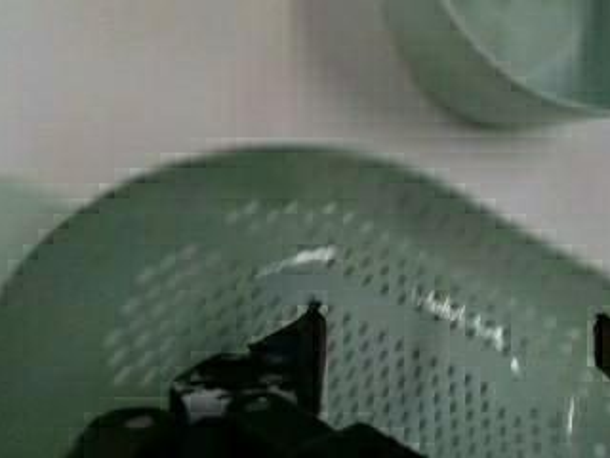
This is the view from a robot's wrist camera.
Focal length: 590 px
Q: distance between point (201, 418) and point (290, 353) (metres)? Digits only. 0.027
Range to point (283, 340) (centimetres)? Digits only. 13.4
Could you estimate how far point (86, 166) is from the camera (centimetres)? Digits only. 25.1
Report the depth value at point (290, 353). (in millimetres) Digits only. 126
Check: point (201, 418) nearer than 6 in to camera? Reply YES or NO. YES
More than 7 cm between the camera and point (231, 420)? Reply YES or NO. YES
